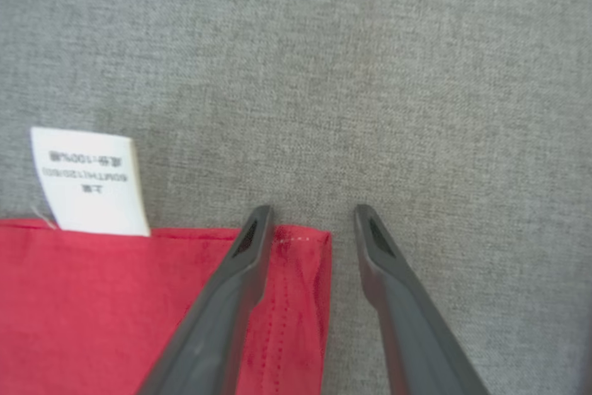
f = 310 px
### How about the white care label at (87, 169), does it exceed 1.1 cm across?
yes

### Give me the range from the camera to the white care label at (87, 169). Reply in plain English.
Looks like 7.9 cm.

